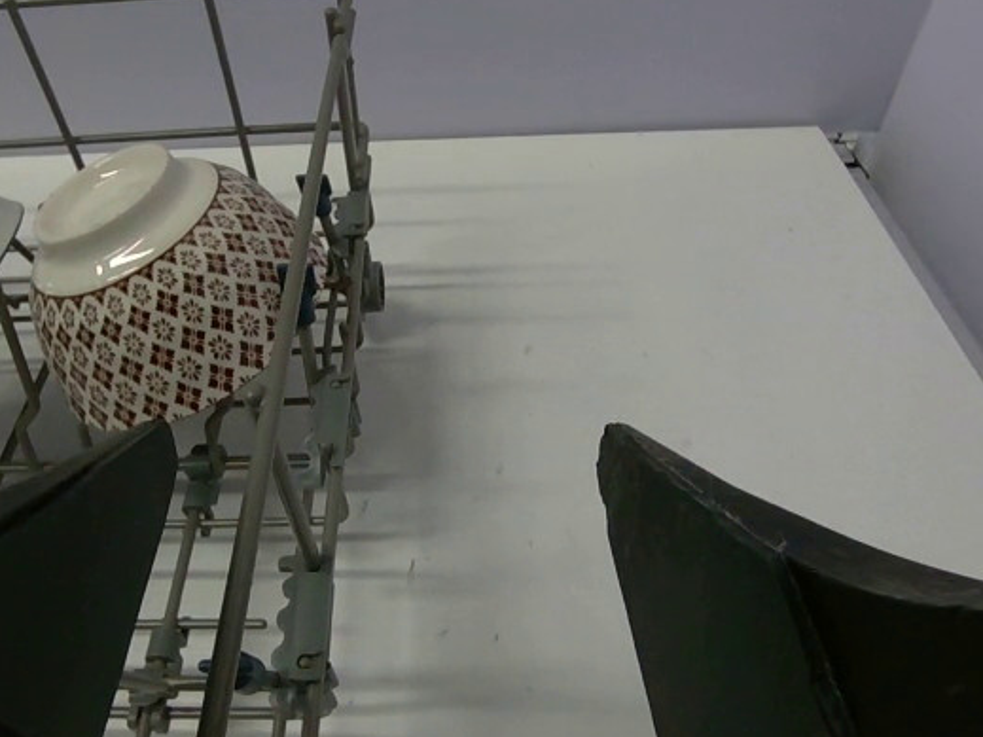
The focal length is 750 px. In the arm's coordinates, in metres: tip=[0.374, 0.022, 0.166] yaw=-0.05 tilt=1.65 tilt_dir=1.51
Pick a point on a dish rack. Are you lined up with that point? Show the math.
Dish rack: at (302, 679)
Going straight down, the gripper lands at: (431, 712)
Offset right in the picture ≈ -0.028 m
Offset up in the picture ≈ -0.018 m (as if seen from straight overhead; perspective puts the point's pixel above the landing spot)
Picture right, in the arm's axes = (cos(yaw), sin(yaw)) = (cos(-0.05), sin(-0.05)) = (0.999, -0.050)
Picture up, in the arm's axes = (-sin(yaw), cos(yaw)) = (0.050, 0.999)
Move = offset right · picture right + offset up · picture up = -0.028 · (0.999, -0.050) + (-0.018) · (0.050, 0.999) = (-0.029, -0.017) m
Goal = tip + move = (0.374, 0.022) + (-0.029, -0.017) = (0.345, 0.005) m
Distance to move = √((-0.029)² + (-0.017)²) = 0.034 m
Lined up (within 0.02 m)? 0.034 ≥ 0.02, so no
